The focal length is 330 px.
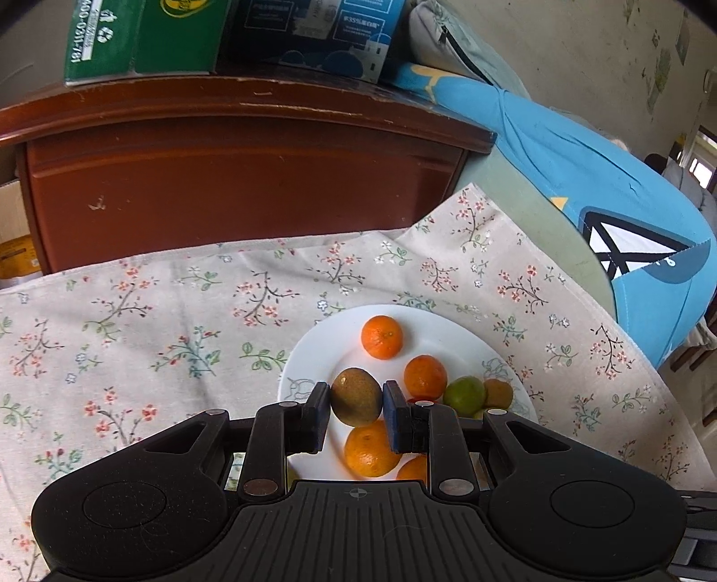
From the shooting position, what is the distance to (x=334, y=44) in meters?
0.36

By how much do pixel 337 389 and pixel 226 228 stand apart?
20.4cm

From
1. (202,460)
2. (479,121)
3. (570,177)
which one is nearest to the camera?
(202,460)

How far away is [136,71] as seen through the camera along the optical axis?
139mm

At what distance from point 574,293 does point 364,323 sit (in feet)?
0.68

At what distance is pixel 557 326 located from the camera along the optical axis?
0.30 metres

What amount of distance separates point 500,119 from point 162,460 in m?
0.42

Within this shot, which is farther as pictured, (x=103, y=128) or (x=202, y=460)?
(x=103, y=128)

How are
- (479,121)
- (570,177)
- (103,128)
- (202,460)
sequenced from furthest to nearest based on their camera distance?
1. (479,121)
2. (570,177)
3. (103,128)
4. (202,460)

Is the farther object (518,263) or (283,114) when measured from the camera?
(518,263)

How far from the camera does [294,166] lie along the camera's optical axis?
268 millimetres

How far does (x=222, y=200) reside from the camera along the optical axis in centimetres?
25.8

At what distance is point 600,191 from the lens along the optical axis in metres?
0.24

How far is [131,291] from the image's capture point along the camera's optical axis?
9.04 inches

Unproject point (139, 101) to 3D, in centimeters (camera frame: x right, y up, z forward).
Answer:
(-14.3, 13.6, 15.1)

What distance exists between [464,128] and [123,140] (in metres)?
0.31

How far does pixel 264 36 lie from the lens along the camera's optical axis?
0.34 meters

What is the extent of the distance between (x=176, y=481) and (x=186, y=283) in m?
0.23

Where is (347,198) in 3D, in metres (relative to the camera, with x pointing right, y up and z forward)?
(-0.012, 0.111, 0.322)

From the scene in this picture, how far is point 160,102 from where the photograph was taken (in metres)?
0.16

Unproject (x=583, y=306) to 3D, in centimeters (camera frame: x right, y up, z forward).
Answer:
(21.7, 0.3, 27.2)

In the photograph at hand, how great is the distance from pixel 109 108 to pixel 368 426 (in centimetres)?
26.3

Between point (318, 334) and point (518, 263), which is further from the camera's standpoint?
point (518, 263)
